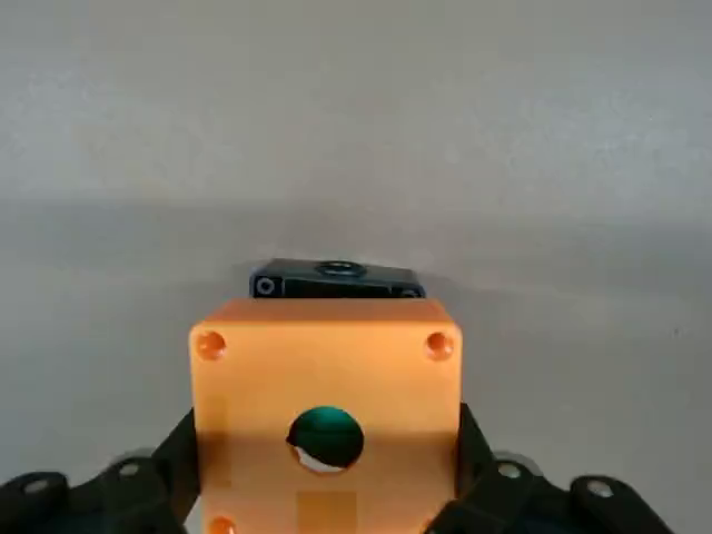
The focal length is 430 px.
Along the camera's viewing axis, point (x=315, y=196) is 8 inches out.
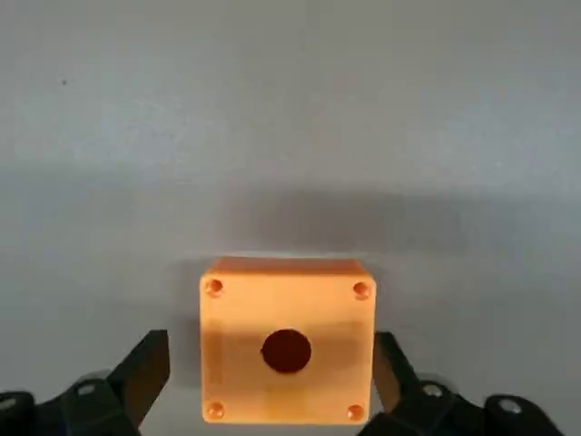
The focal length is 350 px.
Along the camera's viewing axis, point (x=518, y=149) is 7 inches out.
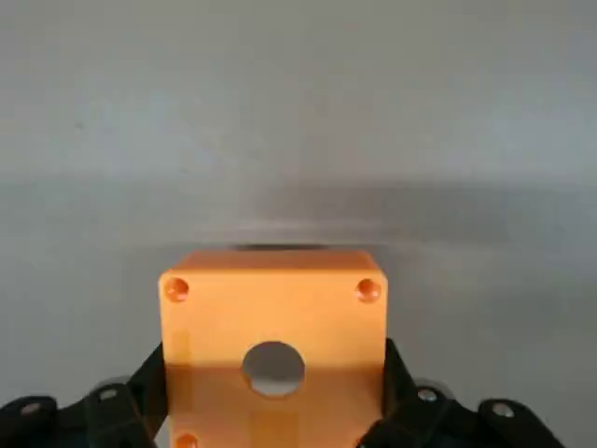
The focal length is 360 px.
Along the camera's viewing axis, point (x=572, y=87) is 7 inches out.
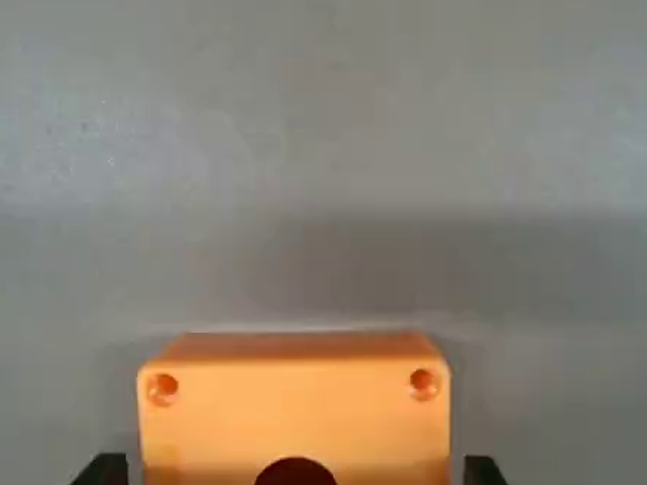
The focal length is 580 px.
Along the camera's viewing axis, point (x=188, y=139) is 6 inches out.
